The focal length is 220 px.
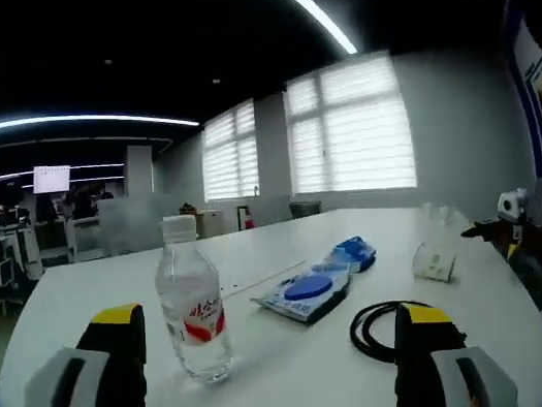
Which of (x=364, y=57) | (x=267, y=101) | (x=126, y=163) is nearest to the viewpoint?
(x=364, y=57)

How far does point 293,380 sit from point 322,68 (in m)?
3.29

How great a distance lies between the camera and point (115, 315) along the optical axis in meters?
0.07

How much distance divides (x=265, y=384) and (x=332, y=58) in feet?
10.84

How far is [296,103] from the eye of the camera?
116.75 inches

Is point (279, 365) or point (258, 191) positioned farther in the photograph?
point (258, 191)

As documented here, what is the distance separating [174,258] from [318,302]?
0.774ft

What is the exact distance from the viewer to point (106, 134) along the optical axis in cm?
395.1

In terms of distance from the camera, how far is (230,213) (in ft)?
13.42

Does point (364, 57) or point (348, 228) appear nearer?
point (348, 228)

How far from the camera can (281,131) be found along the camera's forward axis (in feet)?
10.27

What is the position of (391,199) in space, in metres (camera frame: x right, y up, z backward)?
(1.367, 0.045, -2.211)

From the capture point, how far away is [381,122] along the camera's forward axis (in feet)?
7.21

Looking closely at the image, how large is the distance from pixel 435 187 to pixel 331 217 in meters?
1.40

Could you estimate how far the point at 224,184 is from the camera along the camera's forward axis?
421.5 cm

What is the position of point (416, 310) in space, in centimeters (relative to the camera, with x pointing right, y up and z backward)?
(6.8, -5.0, -7.6)

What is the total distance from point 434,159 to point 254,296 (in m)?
2.37

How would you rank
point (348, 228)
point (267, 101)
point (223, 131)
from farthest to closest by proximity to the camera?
point (223, 131)
point (267, 101)
point (348, 228)

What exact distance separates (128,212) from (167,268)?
1.00m

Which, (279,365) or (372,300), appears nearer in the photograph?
(279,365)

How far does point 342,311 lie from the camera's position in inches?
11.92

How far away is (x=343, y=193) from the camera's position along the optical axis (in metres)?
2.62

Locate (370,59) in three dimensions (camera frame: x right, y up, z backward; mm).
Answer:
(1251, 1850, -2134)
